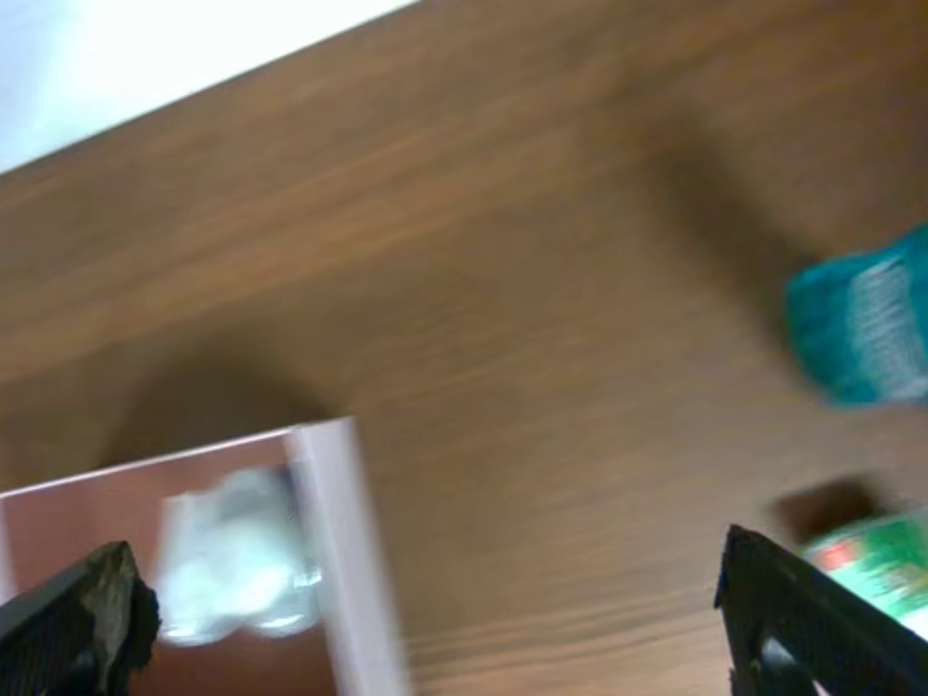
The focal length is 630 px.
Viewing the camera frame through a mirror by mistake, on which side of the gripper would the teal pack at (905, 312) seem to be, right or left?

Left.

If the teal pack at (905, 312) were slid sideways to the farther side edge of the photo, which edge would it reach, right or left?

Left.

